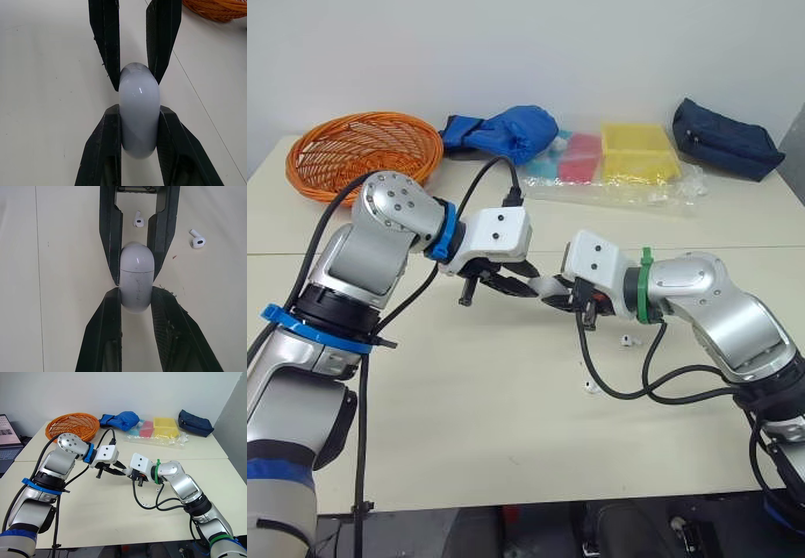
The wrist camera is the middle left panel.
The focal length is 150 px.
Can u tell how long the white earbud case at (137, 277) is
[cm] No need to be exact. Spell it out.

Four centimetres.

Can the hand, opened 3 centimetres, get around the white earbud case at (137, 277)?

Yes.

